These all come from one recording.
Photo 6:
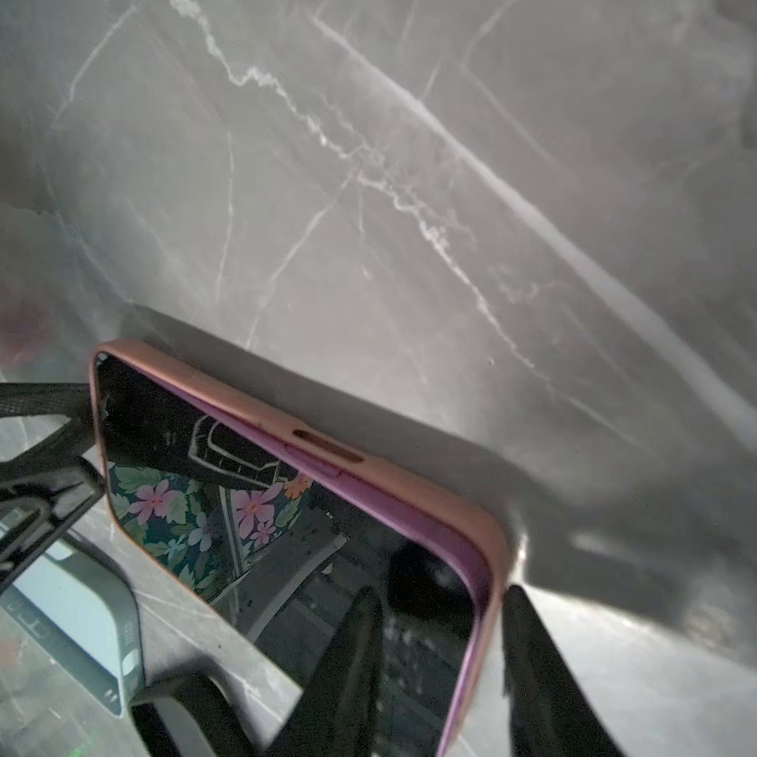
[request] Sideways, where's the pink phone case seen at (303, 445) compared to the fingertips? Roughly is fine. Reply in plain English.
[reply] About 3 cm left, I think.
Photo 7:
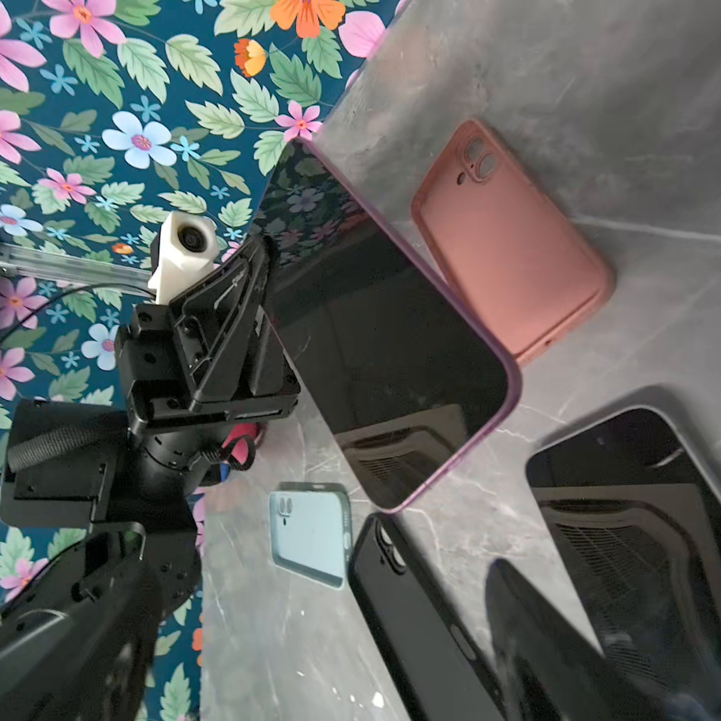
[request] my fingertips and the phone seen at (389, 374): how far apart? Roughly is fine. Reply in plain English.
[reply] The fingertips are 7 cm from the phone seen at (389, 374).
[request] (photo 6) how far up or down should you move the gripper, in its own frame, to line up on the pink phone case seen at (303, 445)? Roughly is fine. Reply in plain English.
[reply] Should be 2 cm up.
